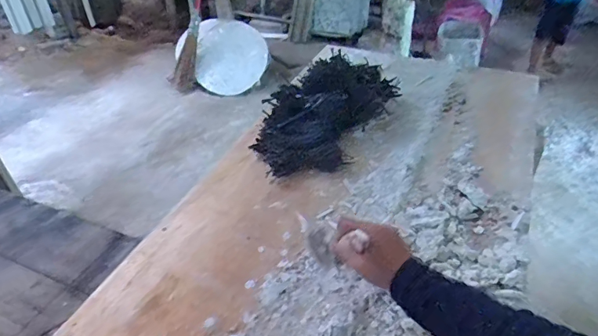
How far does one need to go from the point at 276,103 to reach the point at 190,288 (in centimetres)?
46.5

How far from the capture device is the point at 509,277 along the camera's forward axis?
66.5 cm

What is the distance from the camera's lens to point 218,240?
2.481ft

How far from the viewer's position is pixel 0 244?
1130 millimetres

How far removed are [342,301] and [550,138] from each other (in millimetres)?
2016

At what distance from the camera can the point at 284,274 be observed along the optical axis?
70.3cm

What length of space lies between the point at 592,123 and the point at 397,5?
1.226 metres

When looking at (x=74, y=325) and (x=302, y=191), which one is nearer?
(x=74, y=325)

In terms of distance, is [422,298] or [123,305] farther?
[123,305]

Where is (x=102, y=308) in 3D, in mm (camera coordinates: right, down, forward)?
(-296, 211, 670)

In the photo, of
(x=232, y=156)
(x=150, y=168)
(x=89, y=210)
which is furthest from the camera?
(x=150, y=168)

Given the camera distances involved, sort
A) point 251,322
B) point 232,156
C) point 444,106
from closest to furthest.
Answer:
point 251,322, point 232,156, point 444,106

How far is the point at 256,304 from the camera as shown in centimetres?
66.4

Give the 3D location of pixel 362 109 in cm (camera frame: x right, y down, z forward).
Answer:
(14.7, -13.6, 102.9)

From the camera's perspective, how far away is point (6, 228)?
127.4 centimetres

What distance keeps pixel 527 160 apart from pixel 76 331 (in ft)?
2.909

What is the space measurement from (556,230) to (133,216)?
5.831ft

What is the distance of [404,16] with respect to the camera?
2221 mm

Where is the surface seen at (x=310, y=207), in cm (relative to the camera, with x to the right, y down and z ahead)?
(2.2, 7.4, 83.7)

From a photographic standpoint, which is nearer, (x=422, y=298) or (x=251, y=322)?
(x=422, y=298)

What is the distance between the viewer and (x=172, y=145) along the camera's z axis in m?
2.472

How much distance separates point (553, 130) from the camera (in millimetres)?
2318

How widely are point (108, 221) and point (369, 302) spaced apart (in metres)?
1.517
